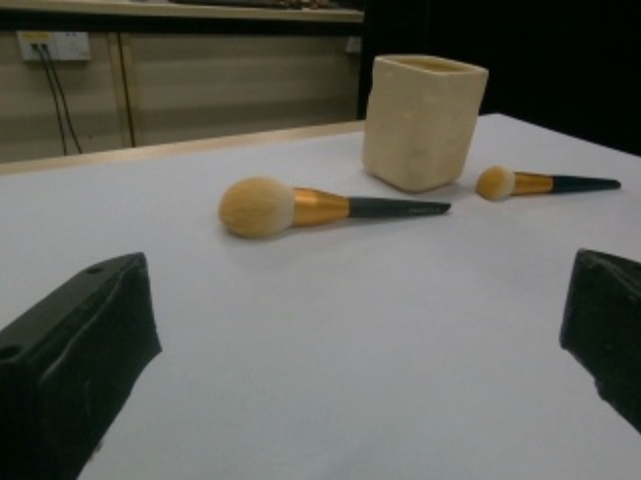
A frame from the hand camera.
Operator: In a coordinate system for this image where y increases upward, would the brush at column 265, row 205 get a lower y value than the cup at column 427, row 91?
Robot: Yes
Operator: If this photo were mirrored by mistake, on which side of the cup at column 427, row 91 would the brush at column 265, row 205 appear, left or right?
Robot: Right
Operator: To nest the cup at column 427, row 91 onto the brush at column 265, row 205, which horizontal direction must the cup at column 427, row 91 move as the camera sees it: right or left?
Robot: Left
